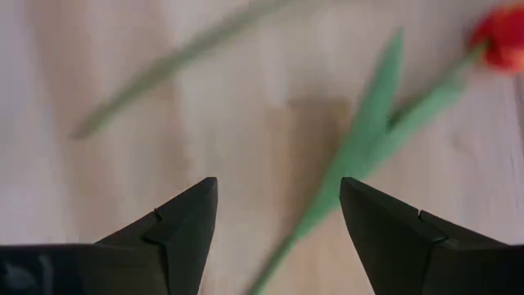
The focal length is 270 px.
- gripper tip distance to the orange tulip: 13 cm.
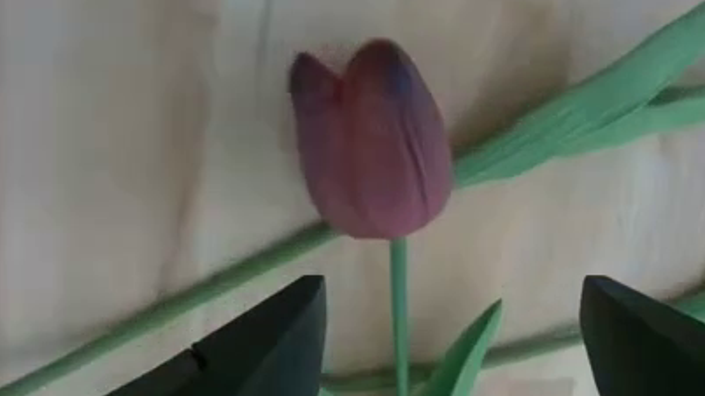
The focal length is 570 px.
- gripper tip distance to the long leaf located at [446, 393]: 9 cm.
